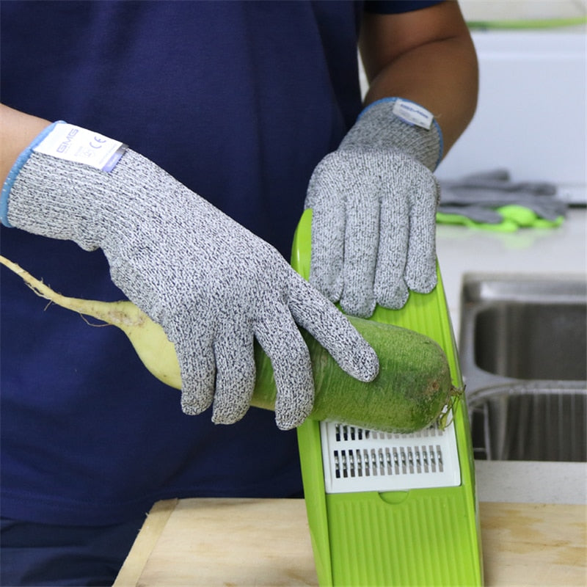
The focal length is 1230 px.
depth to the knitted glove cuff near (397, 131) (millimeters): 1012
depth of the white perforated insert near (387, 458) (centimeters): 90
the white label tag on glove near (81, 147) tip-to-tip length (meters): 0.05
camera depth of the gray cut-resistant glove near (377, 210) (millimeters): 924
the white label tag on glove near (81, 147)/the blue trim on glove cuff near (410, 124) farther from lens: blue trim on glove cuff
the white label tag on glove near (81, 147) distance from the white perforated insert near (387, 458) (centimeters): 31
